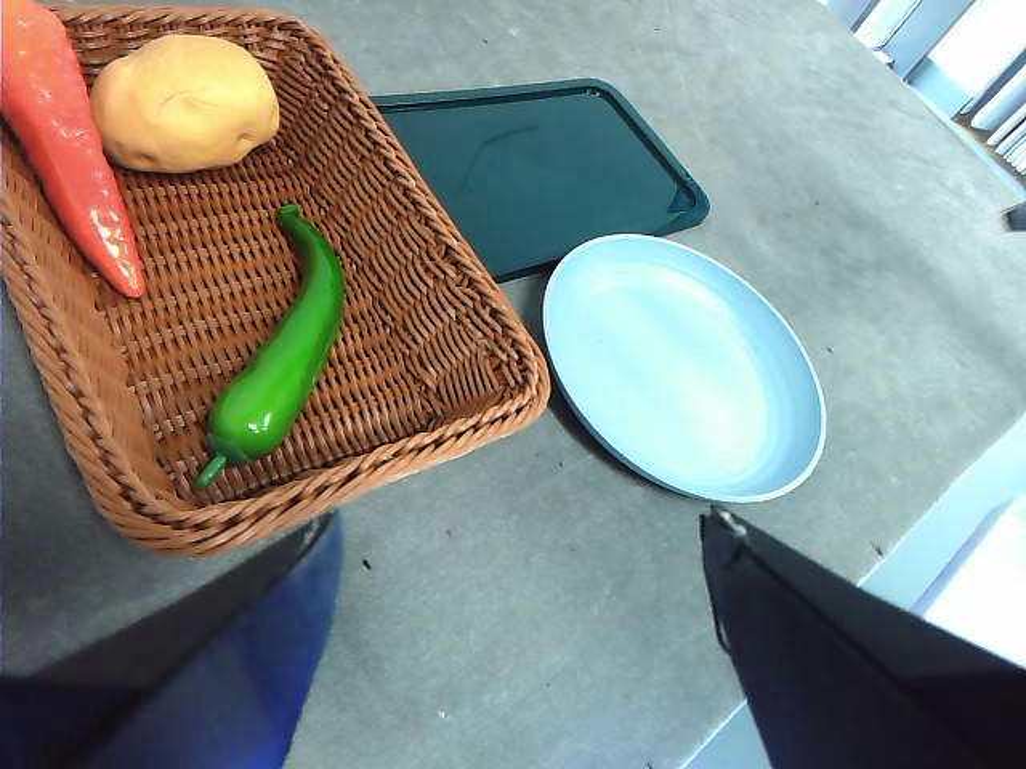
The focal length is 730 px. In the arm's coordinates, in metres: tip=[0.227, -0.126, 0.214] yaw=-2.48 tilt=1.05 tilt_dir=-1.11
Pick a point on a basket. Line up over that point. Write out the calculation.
Basket: pixel (432, 321)
Where the gripper would land: (350, 759)
Gap right in the image ≈ 0.006 m
Gap up in the image ≈ 0.200 m
Image right, in the arm's axes = (cos(yaw), sin(yaw)) = (cos(-2.48), sin(-2.48)) = (-0.789, -0.614)
Image up, in the arm's axes = (-sin(yaw), cos(yaw)) = (0.614, -0.789)
Move = gap right · image right + gap up · image up = 0.006 · (-0.789, -0.614) + 0.200 · (0.614, -0.789) = (0.118, -0.161) m
Goal = tip + move = (0.227, -0.126) + (0.118, -0.161) = (0.345, -0.287) m
Length of the move = √(0.118² + (-0.161)²) = 0.200 m
Lined up to begin with (within 0.02 m)? 0.200 ≥ 0.02, so no
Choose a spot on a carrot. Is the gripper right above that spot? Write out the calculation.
Carrot: pixel (64, 152)
Where the gripper would land: (350, 759)
Gap right in the image ≈ -0.170 m
Gap up in the image ≈ 0.221 m
Image right, in the arm's axes = (cos(yaw), sin(yaw)) = (cos(-2.48), sin(-2.48)) = (-0.789, -0.614)
Image up, in the arm's axes = (-sin(yaw), cos(yaw)) = (0.614, -0.789)
Move = gap right · image right + gap up · image up = -0.170 · (-0.789, -0.614) + 0.221 · (0.614, -0.789) = (0.270, -0.070) m
Goal = tip + move = (0.227, -0.126) + (0.270, -0.070) = (0.497, -0.196) m
Length of the move = √(0.270² + (-0.070)²) = 0.279 m
Lined up (within 0.02 m)? 0.279 ≥ 0.02, so no
